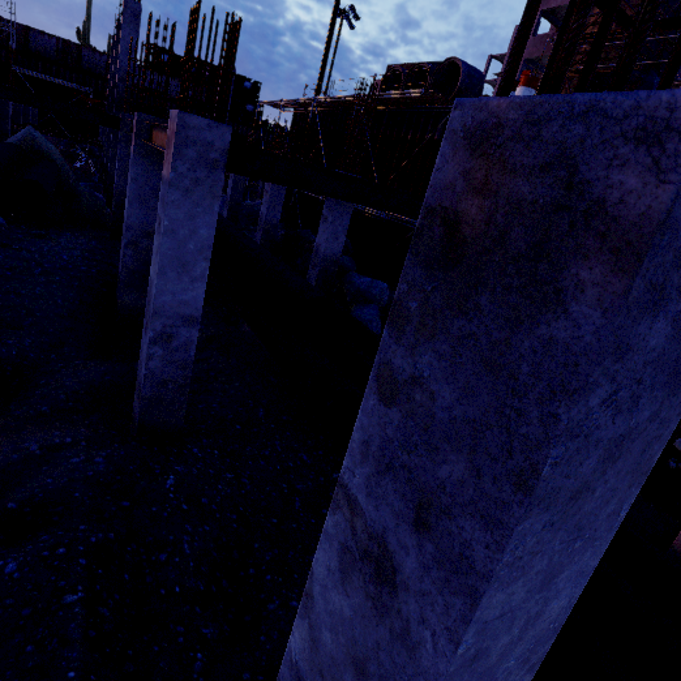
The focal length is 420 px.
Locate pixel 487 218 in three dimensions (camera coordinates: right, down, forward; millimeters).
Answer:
(354, -296, 985)

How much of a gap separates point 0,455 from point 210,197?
152 inches

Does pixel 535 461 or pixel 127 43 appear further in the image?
pixel 127 43

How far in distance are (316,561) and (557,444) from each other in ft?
3.71

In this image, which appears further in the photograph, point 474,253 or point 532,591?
point 532,591

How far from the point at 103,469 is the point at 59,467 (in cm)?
45

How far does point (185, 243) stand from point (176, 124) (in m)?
1.34

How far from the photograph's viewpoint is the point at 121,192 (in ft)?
42.9

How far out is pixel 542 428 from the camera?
868 millimetres

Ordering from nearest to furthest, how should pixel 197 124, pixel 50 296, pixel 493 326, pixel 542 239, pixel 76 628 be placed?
pixel 542 239
pixel 493 326
pixel 76 628
pixel 197 124
pixel 50 296

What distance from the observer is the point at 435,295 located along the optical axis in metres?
1.13

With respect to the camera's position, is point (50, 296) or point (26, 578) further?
point (50, 296)

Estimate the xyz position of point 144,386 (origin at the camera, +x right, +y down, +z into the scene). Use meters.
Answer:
(-2.63, 0.60, 5.68)

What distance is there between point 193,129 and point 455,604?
5.06m

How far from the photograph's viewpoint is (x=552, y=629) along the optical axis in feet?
4.60

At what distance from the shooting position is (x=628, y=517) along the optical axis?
6.11 metres

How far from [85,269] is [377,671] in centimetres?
1214

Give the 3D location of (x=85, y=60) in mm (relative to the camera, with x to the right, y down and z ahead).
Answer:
(-24294, -26731, 38359)

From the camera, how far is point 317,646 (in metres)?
1.61

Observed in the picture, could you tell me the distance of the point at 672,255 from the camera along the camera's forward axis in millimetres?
750

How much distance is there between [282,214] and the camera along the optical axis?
2321 cm

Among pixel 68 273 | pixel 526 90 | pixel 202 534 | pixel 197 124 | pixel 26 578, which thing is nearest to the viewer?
pixel 26 578

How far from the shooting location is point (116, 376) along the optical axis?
7996mm
